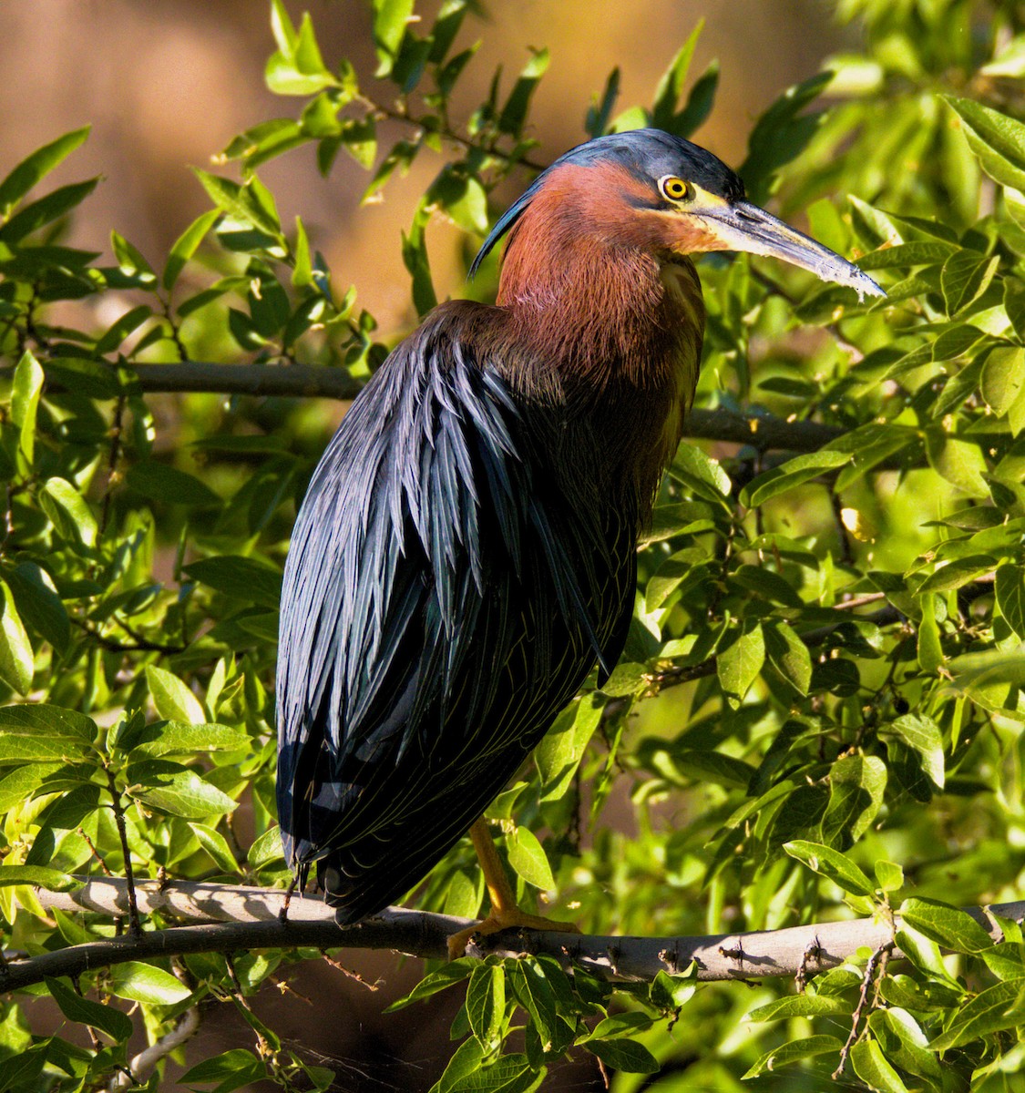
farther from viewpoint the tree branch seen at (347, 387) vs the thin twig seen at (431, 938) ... the tree branch
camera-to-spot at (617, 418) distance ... 61.4 centimetres
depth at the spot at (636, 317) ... 61.9 centimetres
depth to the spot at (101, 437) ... 70.0 centimetres
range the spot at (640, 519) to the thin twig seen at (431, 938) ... 14.7 centimetres
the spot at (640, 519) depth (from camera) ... 61.9 centimetres
